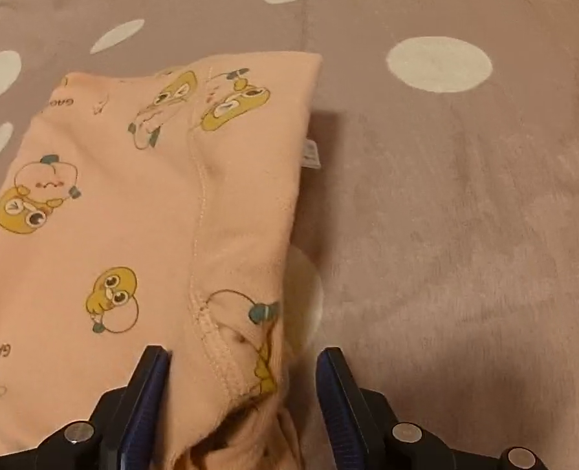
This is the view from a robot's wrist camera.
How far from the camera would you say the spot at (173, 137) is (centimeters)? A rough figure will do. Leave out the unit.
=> 16
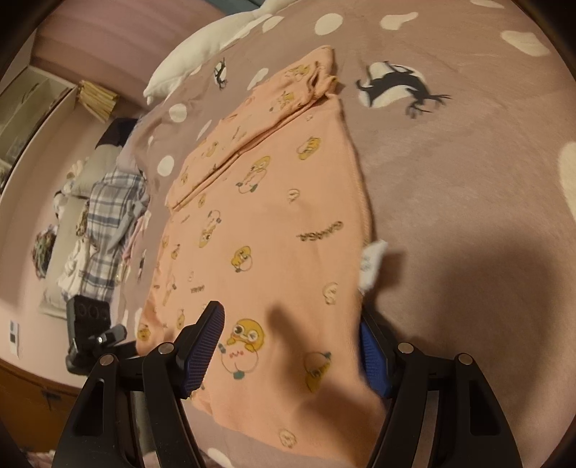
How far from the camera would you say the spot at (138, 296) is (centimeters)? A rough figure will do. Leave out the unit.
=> 41
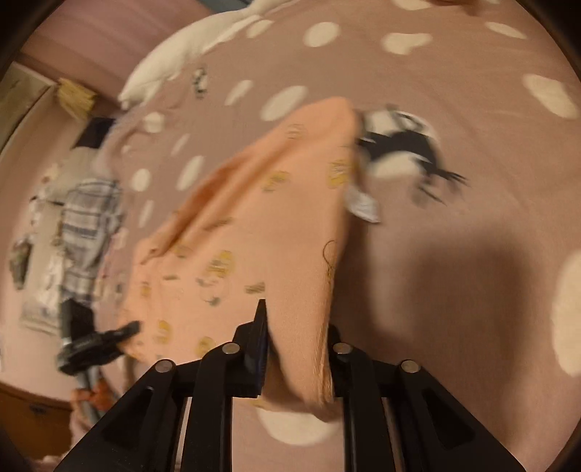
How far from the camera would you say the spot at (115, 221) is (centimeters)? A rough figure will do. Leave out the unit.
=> 55
